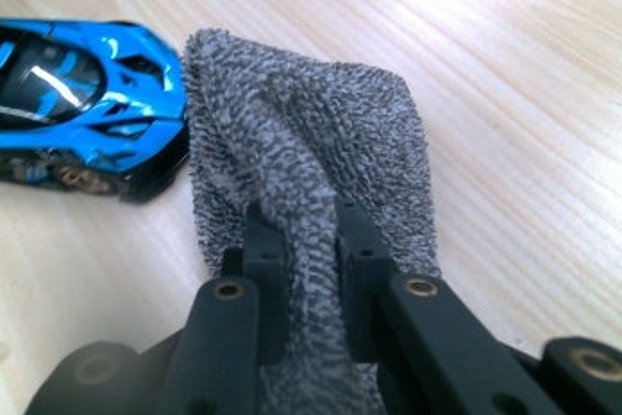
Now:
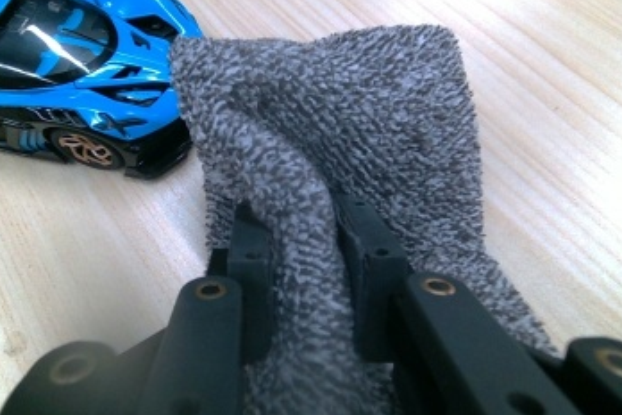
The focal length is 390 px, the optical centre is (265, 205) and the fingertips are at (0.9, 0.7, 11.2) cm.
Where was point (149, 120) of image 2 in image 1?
[138, 152]
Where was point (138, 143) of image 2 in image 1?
[130, 173]
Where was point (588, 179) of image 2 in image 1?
[520, 192]
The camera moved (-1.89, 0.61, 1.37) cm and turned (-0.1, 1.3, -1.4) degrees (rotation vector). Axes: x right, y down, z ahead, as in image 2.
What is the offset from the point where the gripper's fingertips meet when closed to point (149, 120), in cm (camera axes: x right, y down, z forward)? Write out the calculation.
Match in image 1: (138, 152)
Lens distortion: small
With the camera's turn undone = (138, 152) rotated by (0.1, -1.3, 1.4) degrees = (129, 148)
Parallax in y = 148 - 120 = 28 px
Pixels from centre = 148 - 205 = -57 px
Depth = (focal length · move down - pixels from centre · move ahead) / parallax = (390 · 0.61 - (-57) · 1.37) / 28 = (237.9 - (-78.09)) / 28 = 315.99 / 28 = 11.3 cm
Right of the camera = (x - centre x) · depth / focal length = (149 - 265) · 11.3 / 390 = -3.4 cm
Down from the camera = (y - centre y) · depth / focal length = (120 - 205) · 11.3 / 390 = -2.5 cm
Offset = (right, down, depth) - fingertips = (-3.4, -2.5, 11.3) - (0.9, 0.7, 11.2) = (-4.3, -3.2, 0.1) cm
Would closing now pinch that exact spot? no
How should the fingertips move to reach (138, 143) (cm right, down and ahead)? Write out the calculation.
Match in image 1: (130, 173)
Lens distortion: small
With the camera's turn undone = (130, 173) rotated by (0.1, -1.3, 1.4) degrees = (121, 169)
Parallax in y = 169 - 143 = 26 px
Pixels from centre = 169 - 205 = -36 px
Depth = (focal length · move down - pixels from centre · move ahead) / parallax = (390 · 0.61 - (-36) · 1.37) / 26 = (237.9 - (-49.32)) / 26 = 287.22 / 26 = 11.0 cm
Right of the camera = (x - centre x) · depth / focal length = (138 - 265) · 11.0 / 390 = -3.6 cm
Down from the camera = (y - centre y) · depth / focal length = (143 - 205) · 11.0 / 390 = -1.7 cm
Offset = (right, down, depth) - fingertips = (-3.6, -1.7, 11.0) - (0.9, 0.7, 11.2) = (-4.5, -2.4, -0.2) cm
Would closing now pinch that exact spot? no
